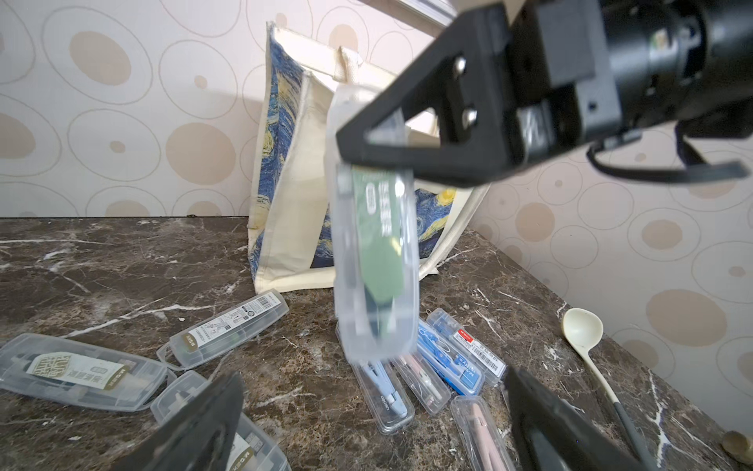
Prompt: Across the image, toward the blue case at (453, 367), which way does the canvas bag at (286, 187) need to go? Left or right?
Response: right

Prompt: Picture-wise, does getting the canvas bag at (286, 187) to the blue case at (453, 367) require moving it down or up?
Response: down

